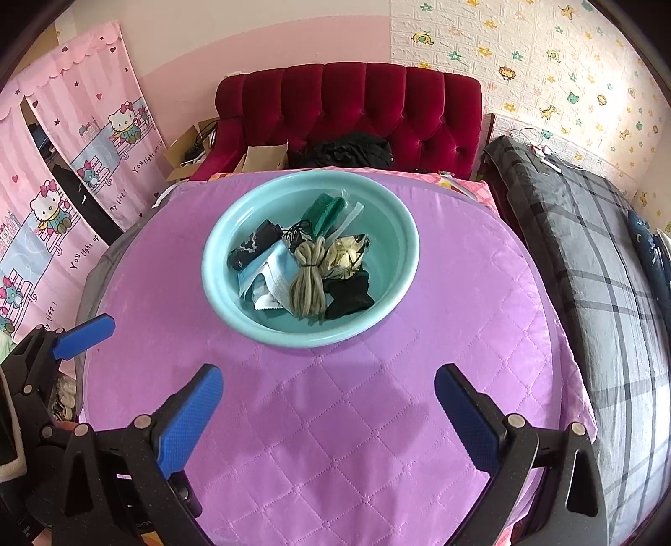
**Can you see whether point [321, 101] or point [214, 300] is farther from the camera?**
Point [321, 101].

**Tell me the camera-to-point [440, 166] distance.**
101.7 cm.

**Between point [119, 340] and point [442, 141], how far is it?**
130.3 cm.

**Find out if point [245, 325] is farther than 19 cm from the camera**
Yes.

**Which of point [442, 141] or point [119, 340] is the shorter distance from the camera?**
Point [119, 340].

